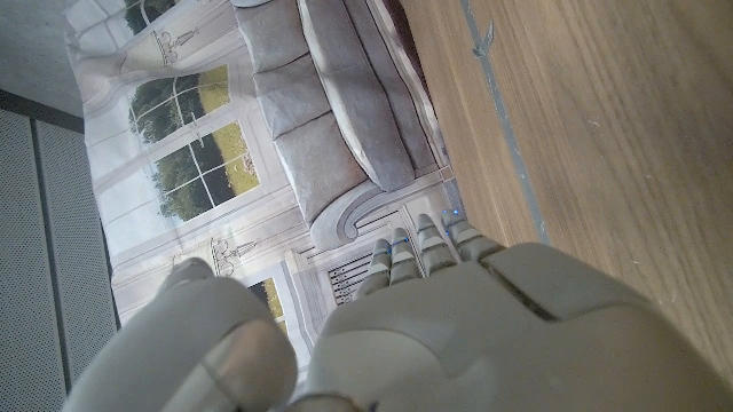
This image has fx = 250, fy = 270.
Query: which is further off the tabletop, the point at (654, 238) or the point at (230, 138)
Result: It's the point at (230, 138).
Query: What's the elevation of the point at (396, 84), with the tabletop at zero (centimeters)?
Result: Its height is 6.1 cm.
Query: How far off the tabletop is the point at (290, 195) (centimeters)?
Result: It's 35.3 cm up.
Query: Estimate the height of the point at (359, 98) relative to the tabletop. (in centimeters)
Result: It's 14.8 cm up.
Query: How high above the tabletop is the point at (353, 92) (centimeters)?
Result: It's 15.7 cm up.
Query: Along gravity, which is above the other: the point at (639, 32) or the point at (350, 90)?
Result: The point at (350, 90) is higher.
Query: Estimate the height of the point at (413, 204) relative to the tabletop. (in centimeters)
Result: It's 9.6 cm up.
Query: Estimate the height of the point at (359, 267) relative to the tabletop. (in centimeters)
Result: Its height is 24.1 cm.
